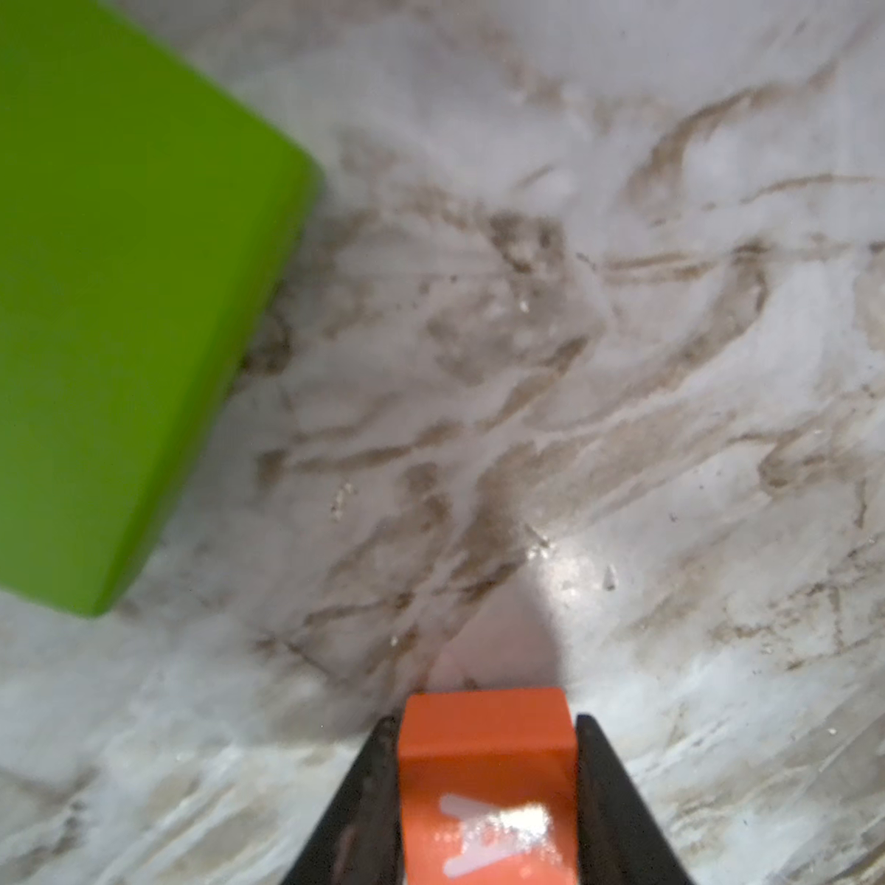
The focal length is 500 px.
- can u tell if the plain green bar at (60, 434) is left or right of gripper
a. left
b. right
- a. left
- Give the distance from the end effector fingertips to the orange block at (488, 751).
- 17 millimetres
